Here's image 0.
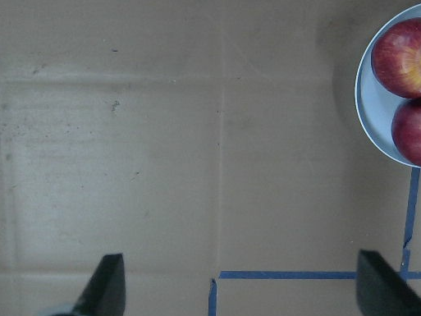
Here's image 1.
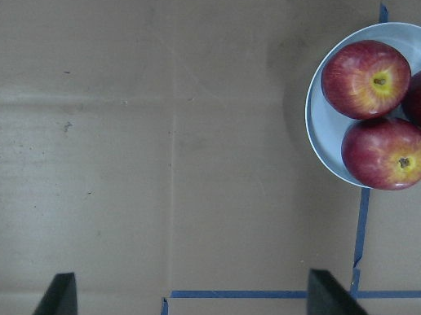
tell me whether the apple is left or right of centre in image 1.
Right

